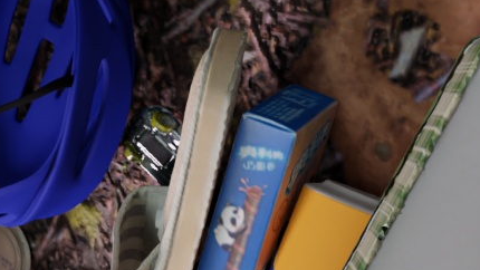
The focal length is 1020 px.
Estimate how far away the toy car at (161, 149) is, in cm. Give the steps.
Edge pixels: (128, 121), (223, 160)
Actual size ≈ 6.4 cm
Apparent size = √((223 − 128)² + (160 − 121)²) = 103 px
Distance = focal length × actual size ÷ apparent size = 1020 × 6.4 ÷ 103 = 63.4 cm
